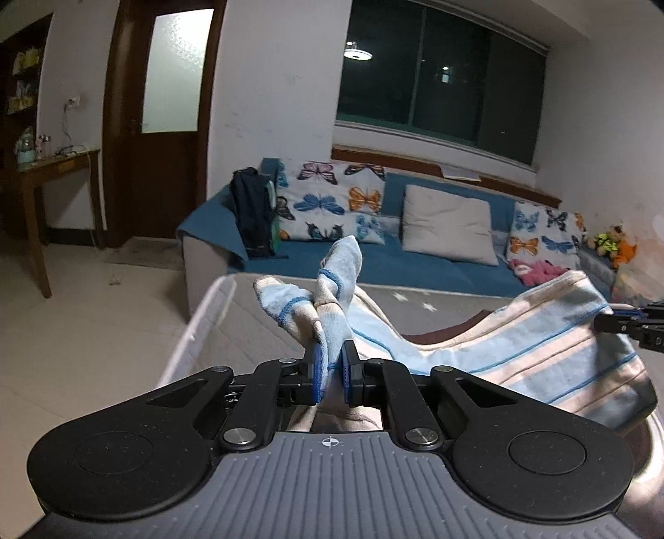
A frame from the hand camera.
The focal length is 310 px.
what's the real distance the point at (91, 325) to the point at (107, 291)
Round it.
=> ~0.3 meters.
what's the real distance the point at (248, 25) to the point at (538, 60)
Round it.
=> ~2.6 meters.
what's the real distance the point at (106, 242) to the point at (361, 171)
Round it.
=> ~1.9 meters.
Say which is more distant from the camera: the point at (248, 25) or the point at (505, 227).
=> The point at (505, 227).
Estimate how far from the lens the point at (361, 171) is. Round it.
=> ~1.6 meters.
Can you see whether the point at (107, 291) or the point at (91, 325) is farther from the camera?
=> The point at (107, 291).
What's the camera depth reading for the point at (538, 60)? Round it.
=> ~2.0 meters.
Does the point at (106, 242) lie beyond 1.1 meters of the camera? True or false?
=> True.
